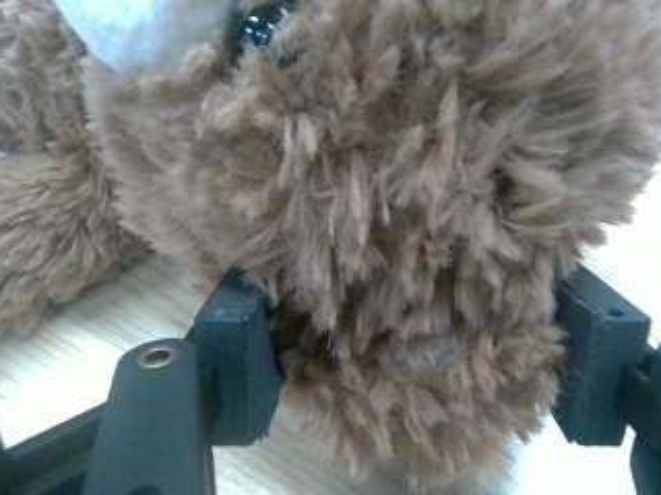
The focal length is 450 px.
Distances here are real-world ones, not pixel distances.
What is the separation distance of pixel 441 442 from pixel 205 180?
0.056 meters

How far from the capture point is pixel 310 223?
0.213 ft

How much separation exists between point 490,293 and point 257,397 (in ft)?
0.126

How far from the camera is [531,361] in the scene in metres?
0.067

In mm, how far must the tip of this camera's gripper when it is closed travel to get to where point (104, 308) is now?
93

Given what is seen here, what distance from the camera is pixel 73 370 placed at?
0.126m

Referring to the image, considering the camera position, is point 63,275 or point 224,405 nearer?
point 224,405

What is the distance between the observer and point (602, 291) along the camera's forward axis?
6.8 cm

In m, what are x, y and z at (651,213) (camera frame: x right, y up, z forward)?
(0.109, 0.012, 0.144)

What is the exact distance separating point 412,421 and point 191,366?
0.036 metres

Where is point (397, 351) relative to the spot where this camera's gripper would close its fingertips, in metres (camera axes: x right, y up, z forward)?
(-0.006, -0.010, -0.040)

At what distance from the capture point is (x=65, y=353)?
133 millimetres

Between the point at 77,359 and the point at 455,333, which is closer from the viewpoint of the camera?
the point at 455,333

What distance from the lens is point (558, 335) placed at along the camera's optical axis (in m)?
0.068

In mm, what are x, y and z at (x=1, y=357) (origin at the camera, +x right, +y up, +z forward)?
(-95, -32, 136)

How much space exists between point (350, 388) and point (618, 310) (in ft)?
0.141

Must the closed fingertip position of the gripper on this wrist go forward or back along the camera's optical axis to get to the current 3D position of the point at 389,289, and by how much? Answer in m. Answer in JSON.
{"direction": "back", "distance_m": 0.046}

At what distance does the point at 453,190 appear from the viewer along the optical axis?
2.32 inches

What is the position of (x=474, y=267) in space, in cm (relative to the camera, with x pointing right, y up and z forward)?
(2.1, -0.3, 6.3)

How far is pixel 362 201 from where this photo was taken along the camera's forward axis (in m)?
0.061

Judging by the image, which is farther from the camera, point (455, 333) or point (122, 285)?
point (122, 285)

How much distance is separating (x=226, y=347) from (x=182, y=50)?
43mm

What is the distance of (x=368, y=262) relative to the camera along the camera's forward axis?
0.210 ft

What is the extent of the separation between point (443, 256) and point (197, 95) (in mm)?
42

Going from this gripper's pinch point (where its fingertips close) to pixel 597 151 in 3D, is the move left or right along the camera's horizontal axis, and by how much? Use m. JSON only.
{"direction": "right", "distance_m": 0.022}
